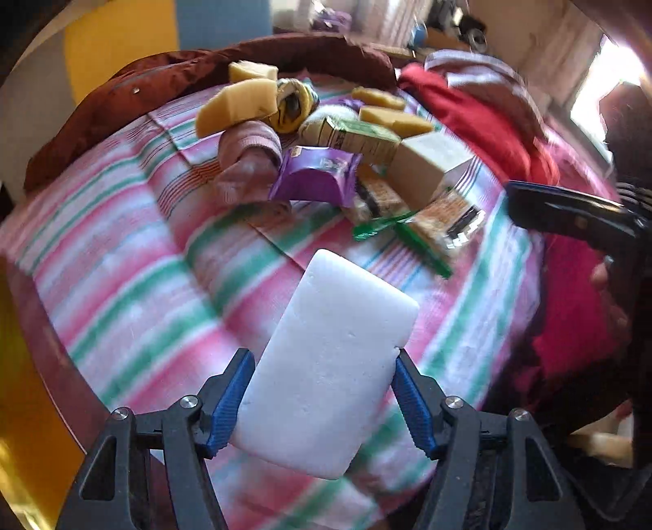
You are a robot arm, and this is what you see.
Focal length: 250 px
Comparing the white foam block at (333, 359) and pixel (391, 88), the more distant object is pixel (391, 88).
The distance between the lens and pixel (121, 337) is 13.8 cm.
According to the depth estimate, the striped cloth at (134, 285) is 15.6 cm from the camera.
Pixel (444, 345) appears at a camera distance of 17.5 cm.
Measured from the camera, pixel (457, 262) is 21.3 cm away.
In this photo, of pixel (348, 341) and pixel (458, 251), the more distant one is pixel (458, 251).
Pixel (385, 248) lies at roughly 20.3 cm from the camera.
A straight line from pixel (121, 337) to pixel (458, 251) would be 28.7 cm long.
